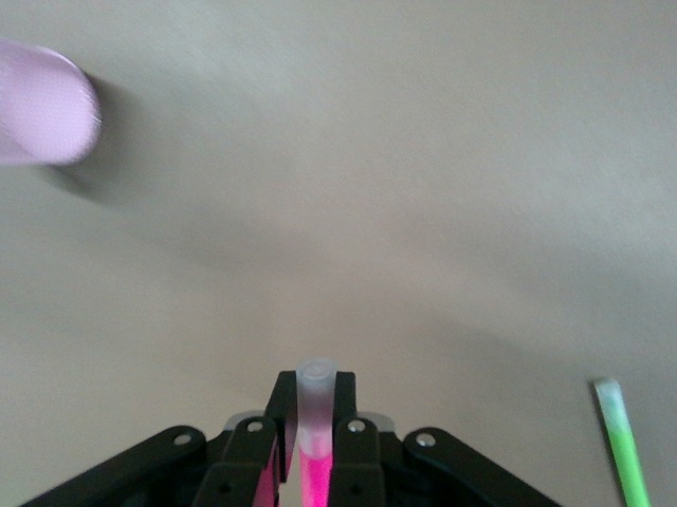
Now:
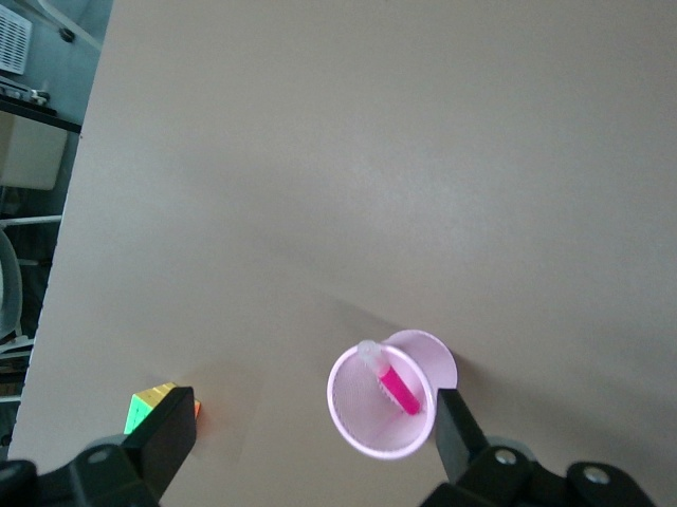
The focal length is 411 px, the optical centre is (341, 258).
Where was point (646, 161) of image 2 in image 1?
out of view
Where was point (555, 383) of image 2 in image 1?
[199, 90]
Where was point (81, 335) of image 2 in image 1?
out of view
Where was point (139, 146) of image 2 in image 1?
out of view
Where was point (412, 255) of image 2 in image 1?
out of view
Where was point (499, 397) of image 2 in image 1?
[145, 120]
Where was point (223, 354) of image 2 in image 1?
out of view
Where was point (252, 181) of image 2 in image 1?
out of view
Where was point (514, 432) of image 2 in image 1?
[166, 160]
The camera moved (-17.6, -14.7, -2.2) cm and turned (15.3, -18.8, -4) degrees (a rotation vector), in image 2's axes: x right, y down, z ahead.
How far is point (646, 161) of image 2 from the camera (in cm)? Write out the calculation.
In image 1: out of view, so can't triangulate
Depth by eye ~ 32.0 cm
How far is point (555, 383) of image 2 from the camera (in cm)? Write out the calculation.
In image 1: (199, 90)
Lens distortion: small
Without the rotation = (199, 90) rotated by (-15.3, 18.8, 4) degrees = (351, 210)
Shift in x = 351 - 555 = -204 px
Pixels from centre = 351 - 341 = 10 px
Depth = (focal length * move right - pixels from centre * move ahead) / shift = (411 * (-17.6) - 10 * (-2.2)) / (-204) = (-7233.6 - (-22)) / (-204) = -7211.6 / (-204) = 35.4 cm
